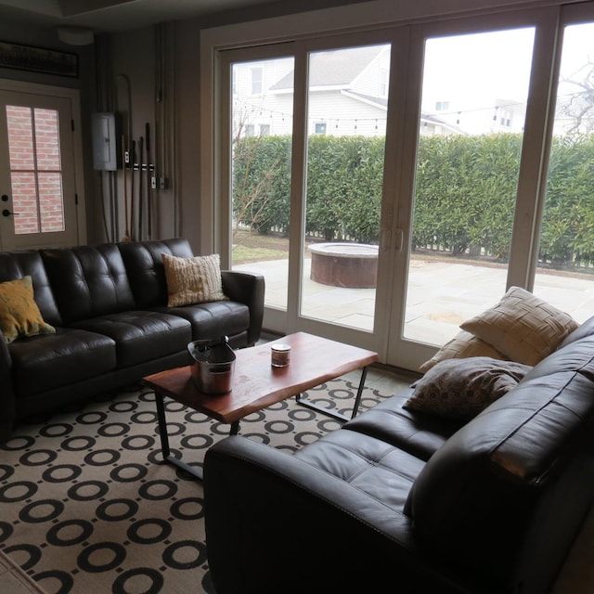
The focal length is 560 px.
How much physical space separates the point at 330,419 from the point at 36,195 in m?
3.90

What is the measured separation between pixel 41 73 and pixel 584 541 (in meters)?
5.60

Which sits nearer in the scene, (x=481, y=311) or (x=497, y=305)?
(x=497, y=305)

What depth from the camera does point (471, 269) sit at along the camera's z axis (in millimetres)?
3600

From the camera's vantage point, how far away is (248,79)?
179 inches

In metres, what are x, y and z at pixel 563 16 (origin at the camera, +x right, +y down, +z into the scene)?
(1.46, -1.54, 3.07)

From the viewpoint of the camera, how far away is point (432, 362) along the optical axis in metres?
2.61

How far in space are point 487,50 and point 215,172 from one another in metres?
2.37

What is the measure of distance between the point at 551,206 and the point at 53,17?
436cm

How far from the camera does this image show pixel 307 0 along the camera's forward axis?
3973 millimetres

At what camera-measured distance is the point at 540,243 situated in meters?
3.32

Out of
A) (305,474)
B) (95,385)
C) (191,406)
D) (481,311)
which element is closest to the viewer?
(305,474)

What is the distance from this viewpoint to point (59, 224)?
18.5ft

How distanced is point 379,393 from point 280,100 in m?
2.38

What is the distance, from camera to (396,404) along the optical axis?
2.29 meters

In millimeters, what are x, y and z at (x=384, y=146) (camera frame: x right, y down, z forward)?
(595, -1022, 3801)

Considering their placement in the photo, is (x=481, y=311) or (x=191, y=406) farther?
(x=481, y=311)

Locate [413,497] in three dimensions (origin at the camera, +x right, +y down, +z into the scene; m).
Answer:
(0.25, 0.44, 1.23)

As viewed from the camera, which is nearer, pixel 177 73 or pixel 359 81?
pixel 359 81

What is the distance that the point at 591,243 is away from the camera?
3.15 m

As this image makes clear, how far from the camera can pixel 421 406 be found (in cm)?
216

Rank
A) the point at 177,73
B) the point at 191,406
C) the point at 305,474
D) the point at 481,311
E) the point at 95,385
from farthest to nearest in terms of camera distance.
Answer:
the point at 177,73 > the point at 481,311 > the point at 95,385 > the point at 191,406 > the point at 305,474

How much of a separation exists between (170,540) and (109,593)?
0.30m
